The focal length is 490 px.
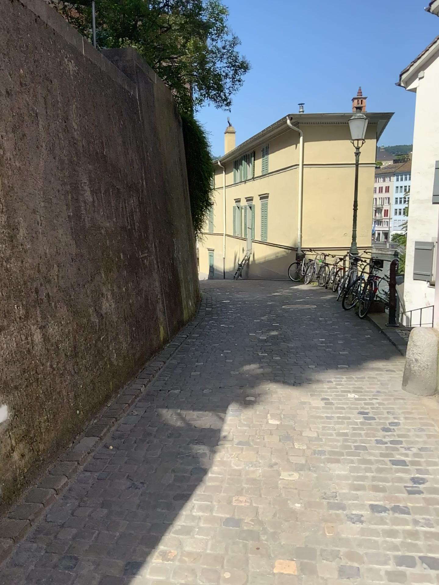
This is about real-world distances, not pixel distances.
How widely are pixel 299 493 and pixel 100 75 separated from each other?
401cm

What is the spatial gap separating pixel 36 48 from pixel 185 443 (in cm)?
281

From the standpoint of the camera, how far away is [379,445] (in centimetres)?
315

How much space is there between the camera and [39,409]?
9.08 feet

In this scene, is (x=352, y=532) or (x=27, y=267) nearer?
(x=352, y=532)

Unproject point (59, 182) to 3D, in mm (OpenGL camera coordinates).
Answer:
(-1115, 748, -3371)

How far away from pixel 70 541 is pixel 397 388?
119 inches

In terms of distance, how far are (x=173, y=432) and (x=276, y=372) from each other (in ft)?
5.65

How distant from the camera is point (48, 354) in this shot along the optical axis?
295 centimetres

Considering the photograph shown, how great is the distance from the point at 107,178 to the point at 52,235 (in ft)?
4.65

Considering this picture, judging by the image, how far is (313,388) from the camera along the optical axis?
4.34 m

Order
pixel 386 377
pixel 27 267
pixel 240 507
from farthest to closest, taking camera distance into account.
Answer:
pixel 386 377, pixel 27 267, pixel 240 507

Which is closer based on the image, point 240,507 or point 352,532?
point 352,532

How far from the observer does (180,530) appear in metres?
2.30

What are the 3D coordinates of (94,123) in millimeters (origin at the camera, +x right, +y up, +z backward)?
(-1091, 1443, -4195)

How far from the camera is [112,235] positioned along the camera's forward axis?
4.42 metres

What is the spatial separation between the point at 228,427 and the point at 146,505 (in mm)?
1097

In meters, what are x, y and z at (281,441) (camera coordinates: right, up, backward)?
(0.41, -1.01, -3.26)

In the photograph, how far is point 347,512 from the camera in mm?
2430

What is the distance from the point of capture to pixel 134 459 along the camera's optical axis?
3039mm

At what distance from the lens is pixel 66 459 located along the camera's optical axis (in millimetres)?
3000

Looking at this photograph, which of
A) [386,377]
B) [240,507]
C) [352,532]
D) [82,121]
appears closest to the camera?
[352,532]

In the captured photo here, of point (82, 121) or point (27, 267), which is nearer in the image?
point (27, 267)
